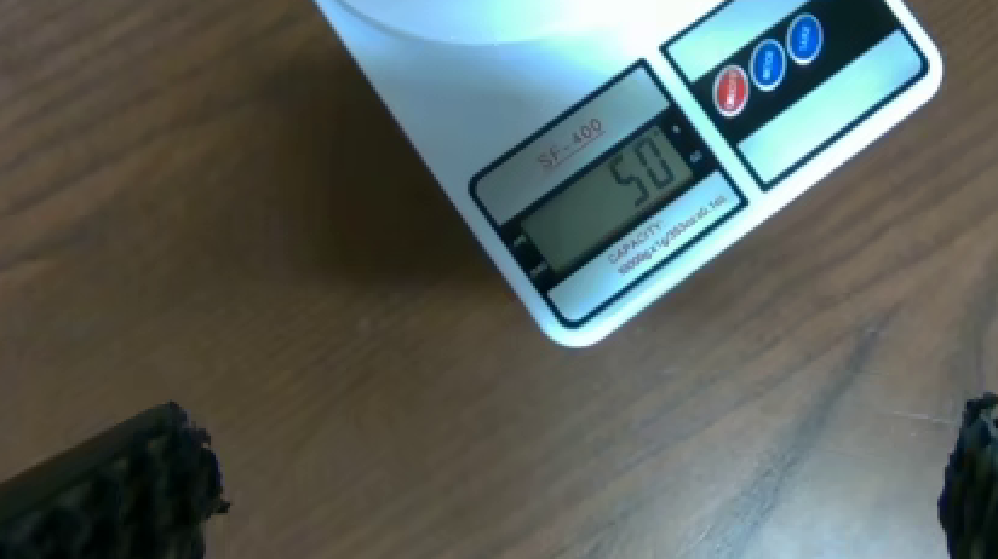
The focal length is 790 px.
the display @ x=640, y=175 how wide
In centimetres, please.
The display @ x=640, y=175: about 2.0 centimetres.
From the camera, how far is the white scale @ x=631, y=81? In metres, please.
That's 0.243 metres.
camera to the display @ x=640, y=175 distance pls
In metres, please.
Estimated at 0.241 metres.
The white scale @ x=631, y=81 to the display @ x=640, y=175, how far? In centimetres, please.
2.9 centimetres
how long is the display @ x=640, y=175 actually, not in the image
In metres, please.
Roughly 0.051 metres at its longest.
